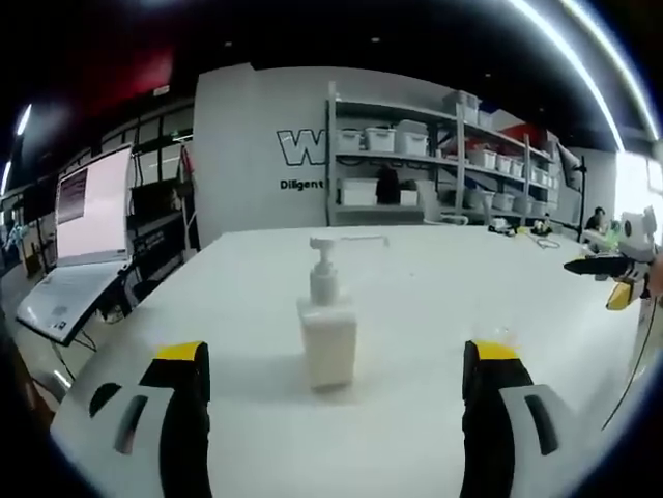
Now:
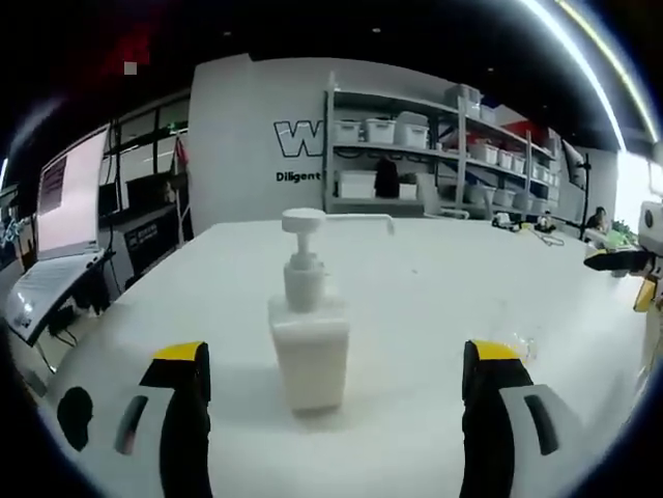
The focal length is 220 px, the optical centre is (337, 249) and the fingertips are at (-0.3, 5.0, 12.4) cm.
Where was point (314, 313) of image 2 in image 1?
[332, 306]
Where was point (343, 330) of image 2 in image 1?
[352, 319]
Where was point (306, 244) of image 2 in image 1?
[326, 256]
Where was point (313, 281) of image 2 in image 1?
[331, 283]
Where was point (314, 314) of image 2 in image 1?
[332, 307]
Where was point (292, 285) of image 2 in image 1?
[316, 286]
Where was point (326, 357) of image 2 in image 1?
[341, 339]
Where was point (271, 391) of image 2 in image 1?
[291, 373]
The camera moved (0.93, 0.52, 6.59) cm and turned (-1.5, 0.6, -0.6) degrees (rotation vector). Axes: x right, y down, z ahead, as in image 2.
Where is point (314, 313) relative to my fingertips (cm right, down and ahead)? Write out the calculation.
In image 1: (332, 306)
Lens distortion: small
Corrected for the turn = (332, 306) rotated by (1.5, -0.6, 0.6) degrees = (329, 300)
Shift in x = 329 - 314 = 15 px
Pixels from centre = 329 - 337 = -8 px
Depth = (focal length * move right - pixels from centre * move ahead) / shift = (220 * 0.93 - (-8) * 6.59) / 15 = (204.6 - (-52.72)) / 15 = 257.32 / 15 = 17.2 cm
Right of the camera = (x - centre x) * depth / focal length = (314 - 337) * 17.2 / 220 = -1.8 cm
Down from the camera = (y - centre y) * depth / focal length = (313 - 249) * 17.2 / 220 = 5.0 cm
Offset = (right, down, depth) - fingertips = (-1.8, 5.0, 17.2) - (-0.3, 5.0, 12.4) = (-1.5, 0.0, 4.8) cm
If I closed now, would that point be between the fingertips? no
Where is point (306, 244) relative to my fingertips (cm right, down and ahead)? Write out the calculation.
In image 1: (326, 256)
Lens distortion: small
Corrected for the turn = (326, 256) rotated by (1.5, -0.6, 0.6) degrees = (324, 250)
Shift in x = 324 - 306 = 18 px
Pixels from centre = 324 - 337 = -13 px
Depth = (focal length * move right - pixels from centre * move ahead) / shift = (220 * 0.93 - (-13) * 6.59) / 18 = (204.6 - (-85.67)) / 18 = 290.27 / 18 = 16.1 cm
Right of the camera = (x - centre x) * depth / focal length = (306 - 337) * 16.1 / 220 = -2.3 cm
Down from the camera = (y - centre y) * depth / focal length = (244 - 249) * 16.1 / 220 = -0.4 cm
Offset = (right, down, depth) - fingertips = (-2.3, -0.4, 16.1) - (-0.3, 5.0, 12.4) = (-2.0, -5.4, 3.7) cm
If I closed now, would that point be between the fingertips? no
